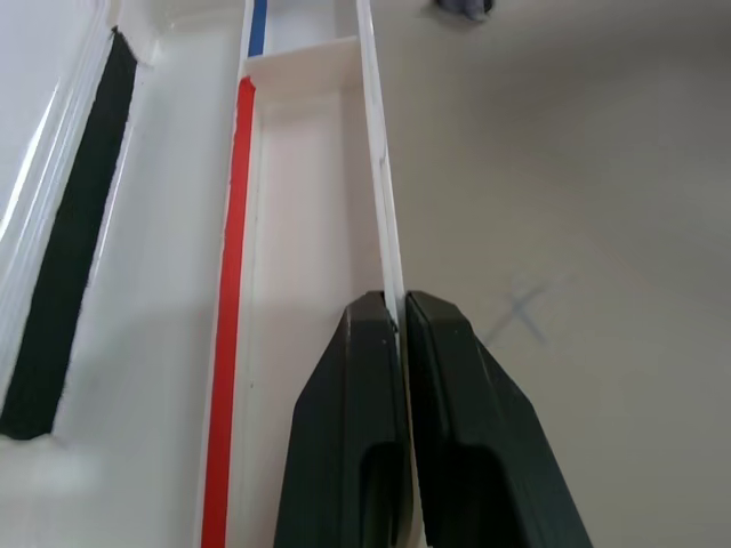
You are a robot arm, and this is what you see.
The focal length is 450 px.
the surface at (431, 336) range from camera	7.3 centimeters
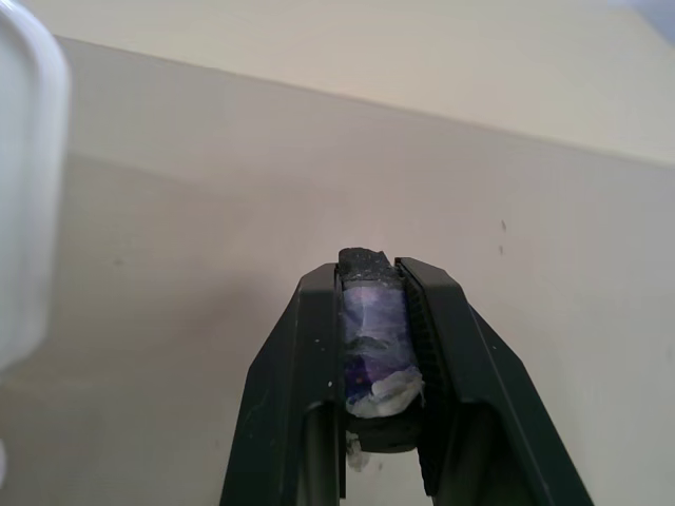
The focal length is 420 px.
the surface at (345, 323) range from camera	7.4 centimeters
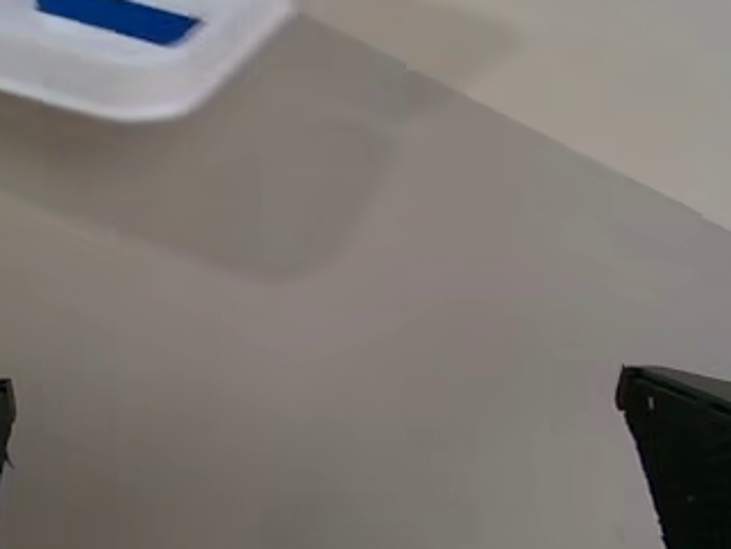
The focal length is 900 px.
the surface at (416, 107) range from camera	33.9 centimeters
